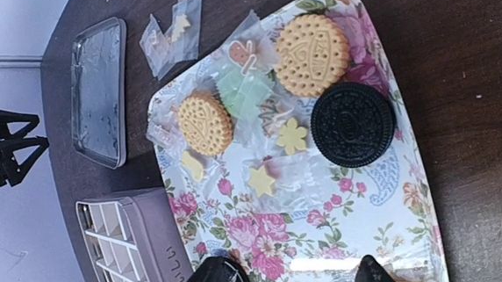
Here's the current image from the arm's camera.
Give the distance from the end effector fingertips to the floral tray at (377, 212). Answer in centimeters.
8.6cm
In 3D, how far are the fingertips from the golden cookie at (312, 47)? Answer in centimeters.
11.7cm
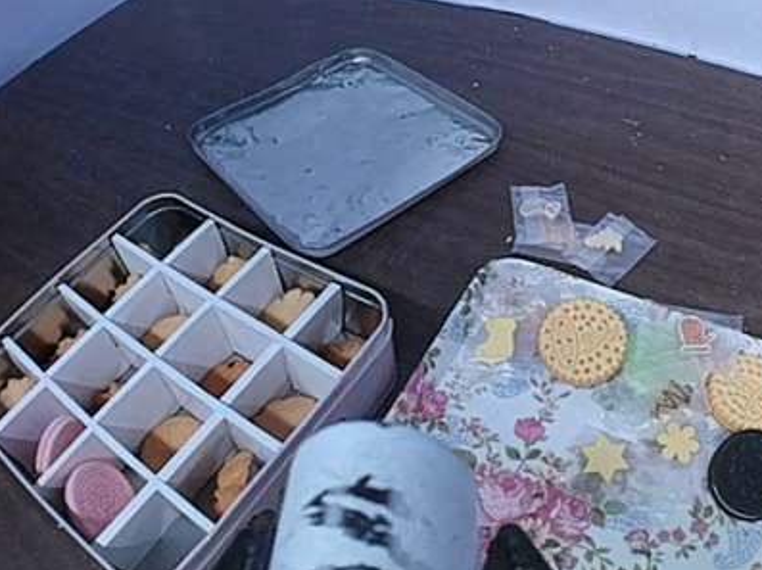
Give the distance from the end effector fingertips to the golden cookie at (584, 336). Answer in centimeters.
25.8cm
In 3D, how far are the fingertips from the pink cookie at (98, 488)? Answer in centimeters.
23.2cm
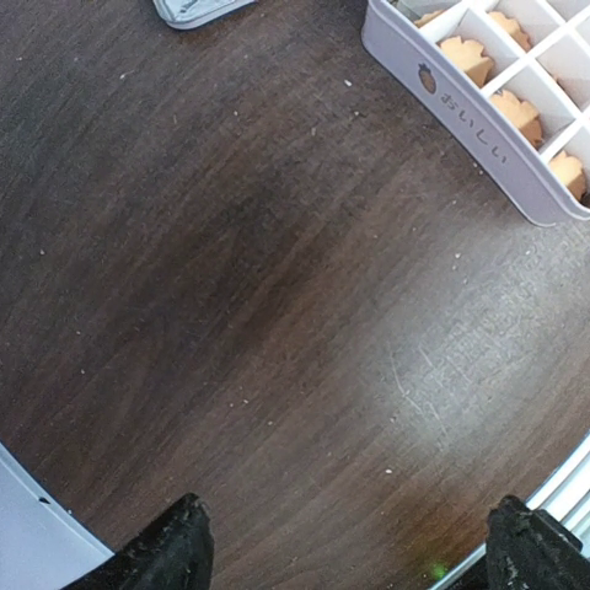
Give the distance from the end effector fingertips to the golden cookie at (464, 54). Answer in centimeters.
23.7cm
